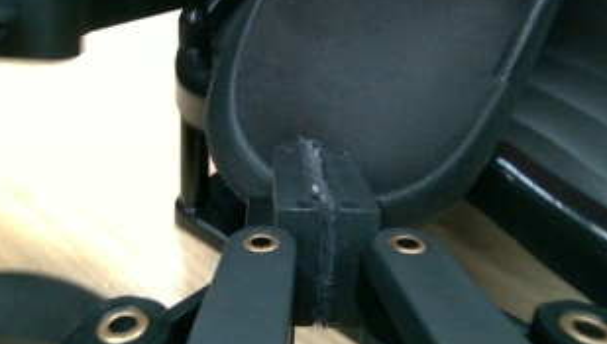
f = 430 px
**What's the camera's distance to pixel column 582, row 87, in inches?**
Around 6.7 in.

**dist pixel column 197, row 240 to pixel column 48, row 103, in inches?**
Around 8.0 in.

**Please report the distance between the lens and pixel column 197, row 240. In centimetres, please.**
Around 24.6 cm.

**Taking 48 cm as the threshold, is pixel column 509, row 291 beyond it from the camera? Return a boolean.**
False

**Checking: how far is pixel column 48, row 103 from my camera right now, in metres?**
Around 0.339 m.

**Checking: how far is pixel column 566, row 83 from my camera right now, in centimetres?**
Around 17.2 cm.

